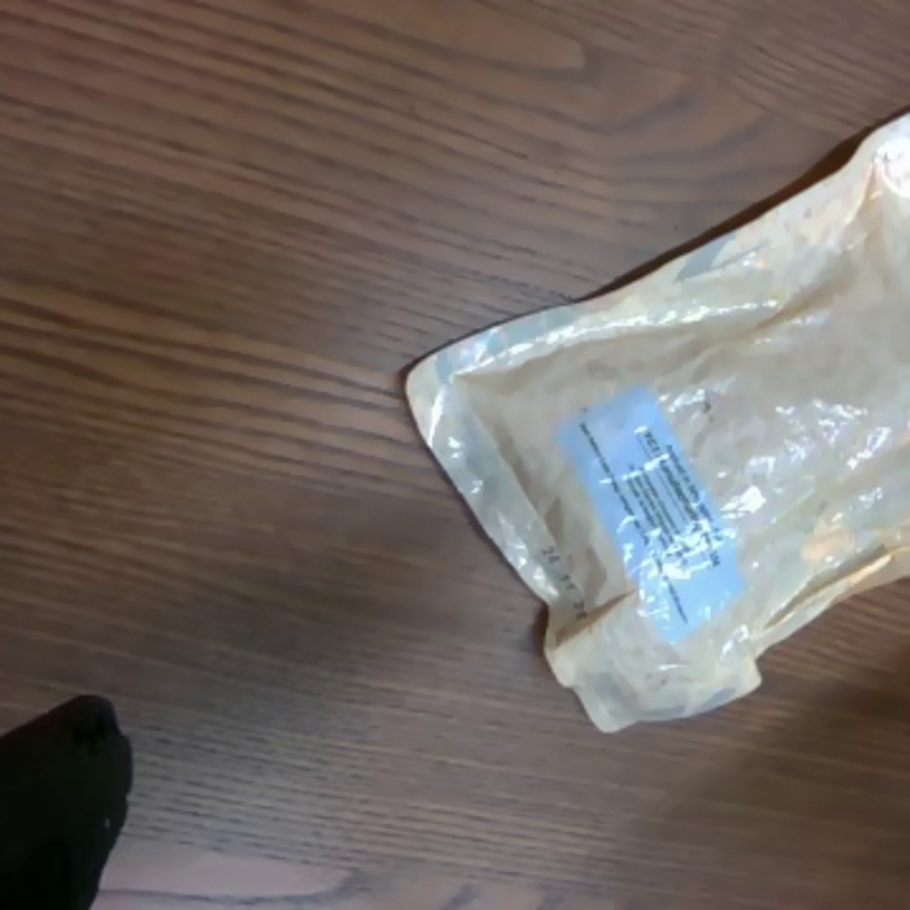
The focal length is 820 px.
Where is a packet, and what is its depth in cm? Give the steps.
Pixel: (772, 430)
Edge pixels: (702, 246), (873, 585)
Apparent span = √((873 - 702)² + (585 - 246)²) = 380 px
Actual span ≈ 13.2 cm
Distance = focal length × actual span / apparent span = 820 × 13.2 / 380 = 28.5 cm
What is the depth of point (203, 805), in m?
0.259
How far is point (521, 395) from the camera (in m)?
0.263
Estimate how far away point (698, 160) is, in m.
0.282
